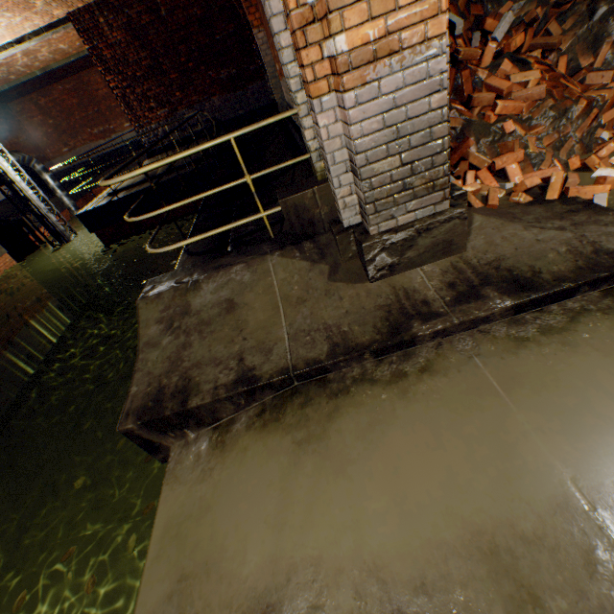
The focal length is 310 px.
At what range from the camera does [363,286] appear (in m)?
2.70

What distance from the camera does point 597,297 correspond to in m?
2.14

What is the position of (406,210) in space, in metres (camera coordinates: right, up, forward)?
(0.79, 0.77, 2.45)

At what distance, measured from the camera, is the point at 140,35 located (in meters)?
9.22

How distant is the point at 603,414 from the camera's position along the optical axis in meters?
1.61

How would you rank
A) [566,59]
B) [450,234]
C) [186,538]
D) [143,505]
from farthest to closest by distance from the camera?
[143,505] > [566,59] > [450,234] > [186,538]

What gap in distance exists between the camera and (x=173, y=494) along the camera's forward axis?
229 centimetres

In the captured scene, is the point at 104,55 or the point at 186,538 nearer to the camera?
the point at 186,538

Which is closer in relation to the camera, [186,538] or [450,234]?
[186,538]

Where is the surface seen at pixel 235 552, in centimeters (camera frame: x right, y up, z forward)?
(-41, -140, 176)

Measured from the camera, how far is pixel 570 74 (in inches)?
148

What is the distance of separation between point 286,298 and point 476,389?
166 centimetres

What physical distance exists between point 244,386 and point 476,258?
2.15m

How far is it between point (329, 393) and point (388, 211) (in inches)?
58.3

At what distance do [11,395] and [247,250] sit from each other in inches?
501

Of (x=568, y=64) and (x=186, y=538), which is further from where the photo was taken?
(x=568, y=64)

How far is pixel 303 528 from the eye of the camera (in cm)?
165

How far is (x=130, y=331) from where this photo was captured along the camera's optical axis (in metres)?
13.4

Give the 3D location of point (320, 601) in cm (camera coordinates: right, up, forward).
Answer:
(6, -135, 141)

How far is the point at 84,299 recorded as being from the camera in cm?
1528

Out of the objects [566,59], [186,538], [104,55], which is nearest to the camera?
[186,538]

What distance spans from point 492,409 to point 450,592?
922 millimetres

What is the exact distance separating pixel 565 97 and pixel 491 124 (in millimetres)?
812
